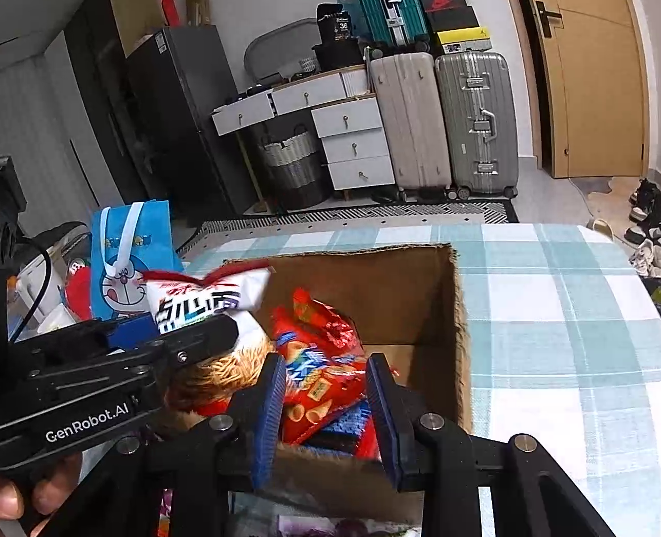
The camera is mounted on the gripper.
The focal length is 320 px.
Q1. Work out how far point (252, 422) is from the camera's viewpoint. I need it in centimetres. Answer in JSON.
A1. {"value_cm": 7.8}

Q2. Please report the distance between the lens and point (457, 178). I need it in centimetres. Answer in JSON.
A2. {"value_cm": 168.7}

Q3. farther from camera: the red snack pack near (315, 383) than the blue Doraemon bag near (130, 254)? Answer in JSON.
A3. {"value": false}

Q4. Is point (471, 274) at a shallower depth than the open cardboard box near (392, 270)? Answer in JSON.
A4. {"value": false}

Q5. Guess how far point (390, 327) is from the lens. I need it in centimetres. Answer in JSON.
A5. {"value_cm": 28.6}

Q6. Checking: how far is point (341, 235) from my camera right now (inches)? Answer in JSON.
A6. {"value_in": 21.3}

